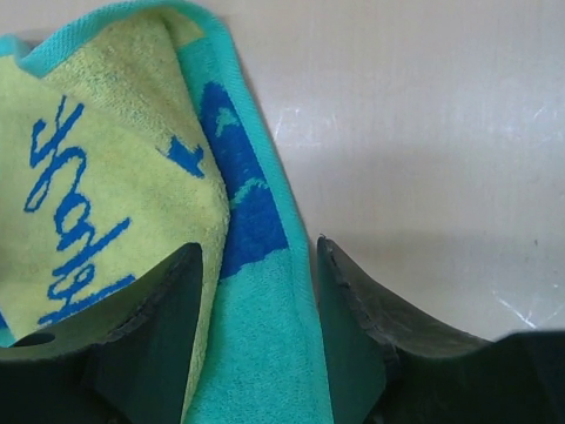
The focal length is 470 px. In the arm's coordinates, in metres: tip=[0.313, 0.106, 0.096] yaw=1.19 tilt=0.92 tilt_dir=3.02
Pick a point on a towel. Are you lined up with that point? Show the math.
Towel: pixel (257, 414)
Spot straight below the gripper: (310, 232)
Error right in the picture: about -0.020 m
Error up in the picture: about -0.077 m
Picture right, in the arm's axes = (cos(yaw), sin(yaw)) = (cos(1.19), sin(1.19)) = (0.372, 0.928)
Picture up, in the arm's axes = (-sin(yaw), cos(yaw)) = (-0.928, 0.372)
Move = error right * picture right + error up * picture up = -0.020 * (0.372, 0.928) + (-0.077) * (-0.928, 0.372) = (0.064, -0.047) m
New position = tip + move = (0.313, 0.106) + (0.064, -0.047) = (0.377, 0.059) m
Length of the move = sqrt(0.064^2 + (-0.047)^2) = 0.079 m
Lined up (within 0.02 m)? 0.079 >= 0.02, so no
